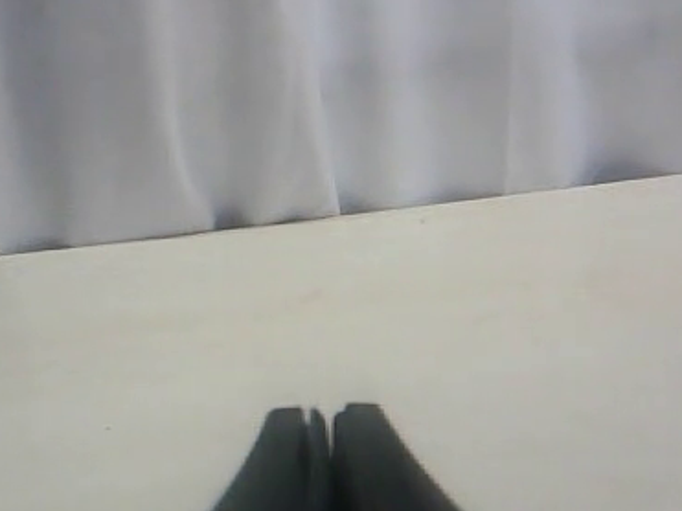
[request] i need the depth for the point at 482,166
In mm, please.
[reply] I'd say 708 mm.
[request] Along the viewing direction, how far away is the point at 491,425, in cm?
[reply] It's 46 cm away.
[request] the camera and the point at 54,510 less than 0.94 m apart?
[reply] yes
